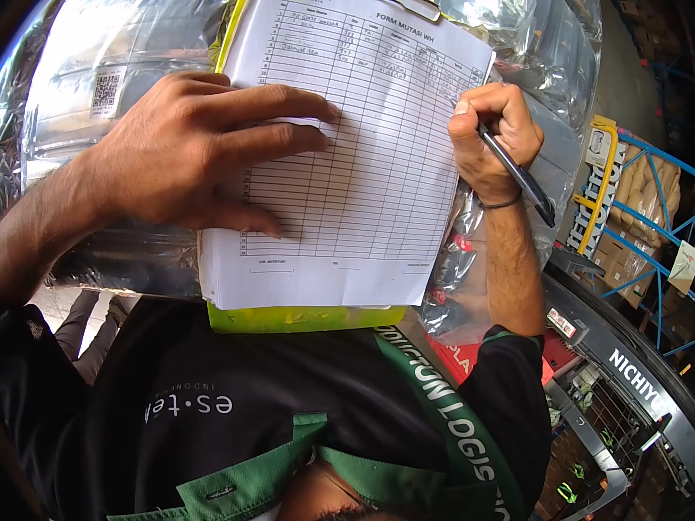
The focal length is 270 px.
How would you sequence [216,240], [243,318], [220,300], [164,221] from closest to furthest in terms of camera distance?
[164,221] < [216,240] < [220,300] < [243,318]

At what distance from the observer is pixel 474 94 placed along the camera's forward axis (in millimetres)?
171

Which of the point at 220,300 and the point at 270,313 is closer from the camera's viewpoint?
the point at 220,300

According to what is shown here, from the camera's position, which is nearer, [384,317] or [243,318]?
[243,318]

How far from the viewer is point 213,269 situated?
20.0cm

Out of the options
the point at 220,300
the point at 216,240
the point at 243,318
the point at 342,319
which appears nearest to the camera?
the point at 216,240

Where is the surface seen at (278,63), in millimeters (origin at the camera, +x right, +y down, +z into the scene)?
(-49, -132, 139)

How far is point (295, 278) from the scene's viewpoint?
233mm

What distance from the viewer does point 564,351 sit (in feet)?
4.190

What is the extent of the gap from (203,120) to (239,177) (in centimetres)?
7.3

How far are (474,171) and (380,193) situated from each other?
8.8 cm

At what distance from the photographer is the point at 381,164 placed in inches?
7.90

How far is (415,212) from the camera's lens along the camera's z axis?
234 millimetres

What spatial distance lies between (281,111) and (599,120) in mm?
4104

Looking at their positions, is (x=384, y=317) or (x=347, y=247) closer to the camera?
(x=347, y=247)

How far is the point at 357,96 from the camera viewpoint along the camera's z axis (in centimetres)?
16.9

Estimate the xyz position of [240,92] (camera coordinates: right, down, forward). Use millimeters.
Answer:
(-55, -83, 107)

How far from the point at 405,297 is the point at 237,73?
26.1cm

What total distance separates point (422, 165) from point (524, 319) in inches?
9.62

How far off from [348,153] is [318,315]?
0.166 meters

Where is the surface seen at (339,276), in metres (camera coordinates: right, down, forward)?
(-0.007, 0.015, 0.245)

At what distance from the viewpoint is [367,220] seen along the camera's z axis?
22.2 centimetres

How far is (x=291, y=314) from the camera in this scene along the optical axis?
26.5 centimetres
